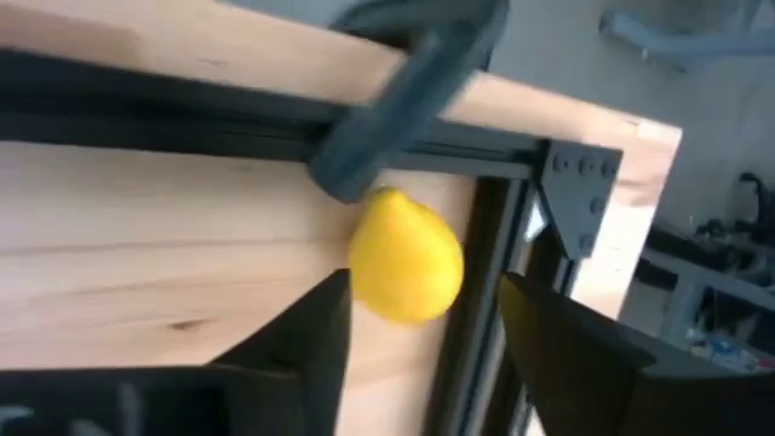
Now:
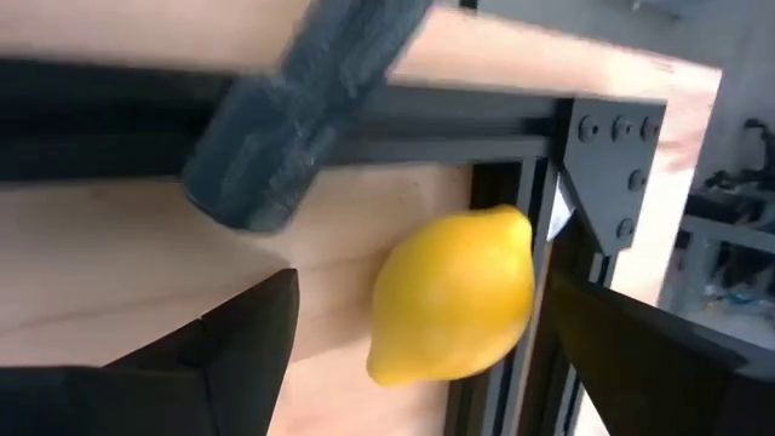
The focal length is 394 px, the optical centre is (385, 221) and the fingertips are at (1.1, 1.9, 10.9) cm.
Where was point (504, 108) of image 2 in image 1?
[499, 141]
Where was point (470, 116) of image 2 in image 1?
[477, 145]
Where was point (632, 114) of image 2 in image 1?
[595, 156]
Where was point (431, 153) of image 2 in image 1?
[450, 166]
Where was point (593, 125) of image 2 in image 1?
[564, 160]
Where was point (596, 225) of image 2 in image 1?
[563, 235]
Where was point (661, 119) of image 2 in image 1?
[618, 162]
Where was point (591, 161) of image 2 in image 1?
[562, 187]
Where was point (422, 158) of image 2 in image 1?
[444, 169]
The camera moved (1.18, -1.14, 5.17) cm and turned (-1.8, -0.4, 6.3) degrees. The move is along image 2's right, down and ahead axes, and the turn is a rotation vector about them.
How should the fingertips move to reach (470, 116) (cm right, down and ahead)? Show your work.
In image 1: (477, 145)
Lens distortion: small
With the camera's turn undone = (477, 145) rotated by (1.8, 0.4, -6.3) degrees = (471, 122)
Parallax in y = 122 - 116 = 6 px, too small to triangulate
Depth ≈ 10.5 cm
Right of the camera = (x - centre x) · depth / focal length = (470 - 385) · 10.5 / 394 = 2.3 cm
Down from the camera = (y - centre y) · depth / focal length = (116 - 221) · 10.5 / 394 = -2.8 cm
From the fingertips = (right, down, depth) - fingertips = (2.3, -2.8, 10.5) - (1.1, 1.9, 10.9) = (1.2, -4.7, -0.4) cm
Between the fingers? no
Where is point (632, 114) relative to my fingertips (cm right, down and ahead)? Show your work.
In image 1: (595, 156)
Lens distortion: small
With the camera's turn undone = (595, 156) rotated by (1.8, 0.4, -6.3) degrees = (591, 120)
Parallax in x = 591 - 632 = -41 px
Pixels from centre = 591 - 385 = 206 px
Depth = (focal length · move right - pixels from centre · move ahead) / parallax = (394 · 1.18 - 206 · 5.17) / (-41) = (464.92 - 1065.02) / (-41) = -600.1 / (-41) = 14.6 cm
Right of the camera = (x - centre x) · depth / focal length = (632 - 385) · 14.6 / 394 = 9.2 cm
Down from the camera = (y - centre y) · depth / focal length = (114 - 221) · 14.6 / 394 = -4.0 cm
From the fingertips = (right, down, depth) - fingertips = (9.2, -4.0, 14.6) - (1.1, 1.9, 10.9) = (8.1, -5.9, 3.7) cm
Between the fingers? no
